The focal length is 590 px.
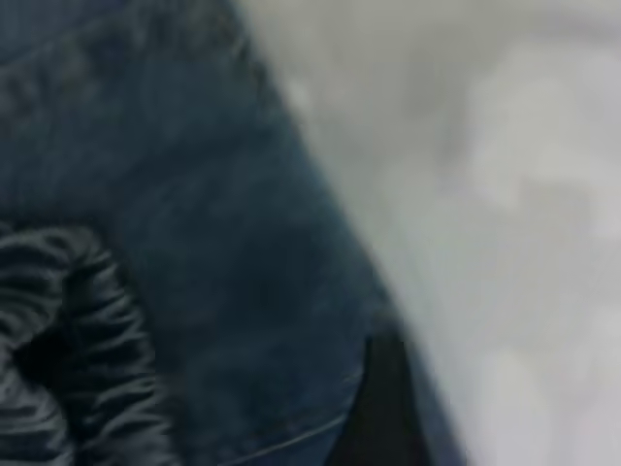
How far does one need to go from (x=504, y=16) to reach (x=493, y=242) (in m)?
0.072

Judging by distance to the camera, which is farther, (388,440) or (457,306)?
(457,306)

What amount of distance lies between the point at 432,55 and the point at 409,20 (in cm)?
1.3

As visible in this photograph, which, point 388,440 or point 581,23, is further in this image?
point 581,23

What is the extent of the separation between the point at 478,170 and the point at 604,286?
60 mm

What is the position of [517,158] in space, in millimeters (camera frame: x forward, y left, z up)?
(196, -66, 27)

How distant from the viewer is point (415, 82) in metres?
0.189

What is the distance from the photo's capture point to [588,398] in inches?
8.12

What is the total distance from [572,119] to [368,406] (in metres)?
0.143

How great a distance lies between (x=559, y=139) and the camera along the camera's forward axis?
197 millimetres

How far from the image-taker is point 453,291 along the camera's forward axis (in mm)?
197

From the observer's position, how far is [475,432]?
20.2cm

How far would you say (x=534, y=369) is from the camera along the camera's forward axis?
0.203 metres

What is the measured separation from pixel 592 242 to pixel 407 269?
0.064 meters

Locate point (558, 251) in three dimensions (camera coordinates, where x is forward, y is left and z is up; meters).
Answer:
(0.200, -0.081, -0.004)

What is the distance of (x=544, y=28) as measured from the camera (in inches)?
7.62

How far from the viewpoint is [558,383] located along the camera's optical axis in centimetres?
20.4

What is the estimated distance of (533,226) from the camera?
198 millimetres

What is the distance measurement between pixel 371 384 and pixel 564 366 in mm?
128

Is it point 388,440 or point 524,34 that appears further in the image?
point 524,34

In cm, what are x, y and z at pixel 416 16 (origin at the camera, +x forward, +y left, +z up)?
(18.8, -3.1, 7.0)
